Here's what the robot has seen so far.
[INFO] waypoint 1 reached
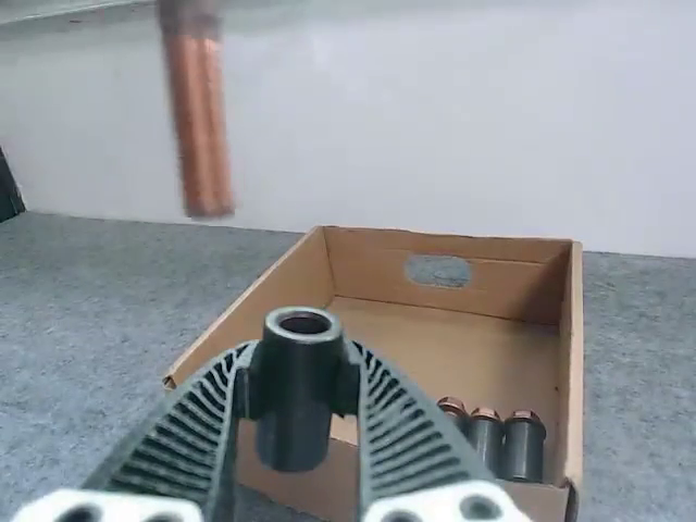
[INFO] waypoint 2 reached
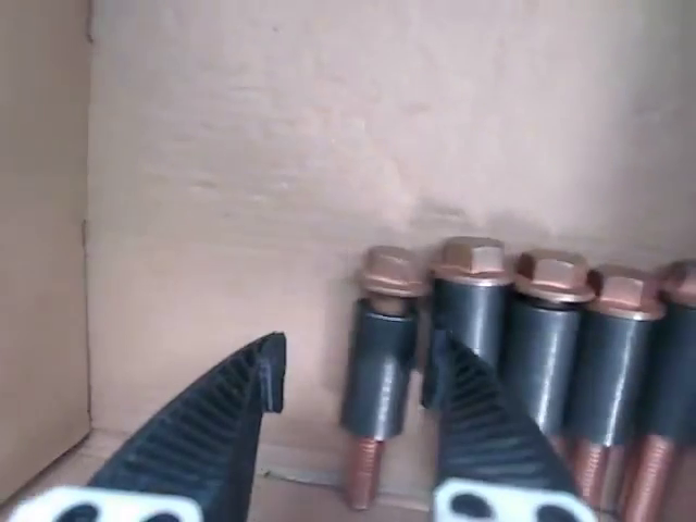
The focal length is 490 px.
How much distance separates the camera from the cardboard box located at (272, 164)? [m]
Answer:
Around 0.143m
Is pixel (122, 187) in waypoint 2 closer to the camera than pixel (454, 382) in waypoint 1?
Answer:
Yes
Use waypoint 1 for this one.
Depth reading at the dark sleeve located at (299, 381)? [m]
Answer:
Around 0.112m
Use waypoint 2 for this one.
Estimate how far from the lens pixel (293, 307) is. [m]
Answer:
Around 0.150m
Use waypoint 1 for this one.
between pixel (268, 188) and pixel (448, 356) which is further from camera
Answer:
Pixel (268, 188)
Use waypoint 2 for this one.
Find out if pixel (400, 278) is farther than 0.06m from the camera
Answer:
Yes
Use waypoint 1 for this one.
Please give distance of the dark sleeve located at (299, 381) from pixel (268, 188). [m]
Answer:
Around 0.455m
